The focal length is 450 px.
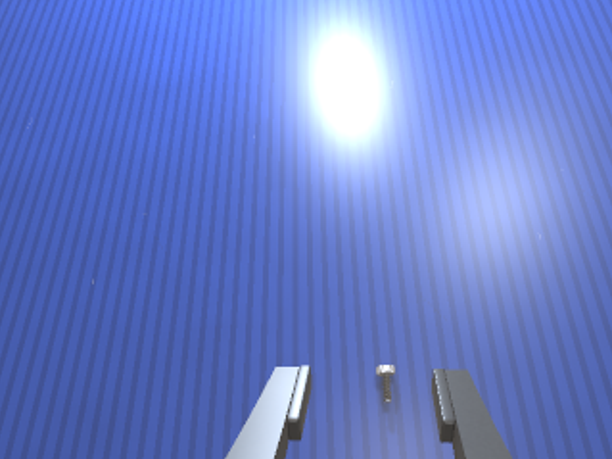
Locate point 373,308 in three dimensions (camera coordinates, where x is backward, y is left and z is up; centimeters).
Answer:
(-30.5, -4.7, -5.6)

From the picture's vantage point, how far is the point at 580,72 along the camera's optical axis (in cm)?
38.2

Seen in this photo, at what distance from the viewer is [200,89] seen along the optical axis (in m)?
0.46

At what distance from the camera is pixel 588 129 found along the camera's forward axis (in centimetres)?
34.8

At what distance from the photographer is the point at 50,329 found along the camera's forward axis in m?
0.35

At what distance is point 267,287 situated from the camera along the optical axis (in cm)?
33.2

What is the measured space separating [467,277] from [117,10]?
47.2cm

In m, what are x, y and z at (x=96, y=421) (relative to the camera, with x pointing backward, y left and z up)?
(-0.305, 0.135, -0.128)

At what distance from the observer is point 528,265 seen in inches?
11.70

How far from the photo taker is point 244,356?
0.31 m

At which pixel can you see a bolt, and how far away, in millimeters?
[386,375], 271 millimeters

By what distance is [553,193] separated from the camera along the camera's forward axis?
324 mm
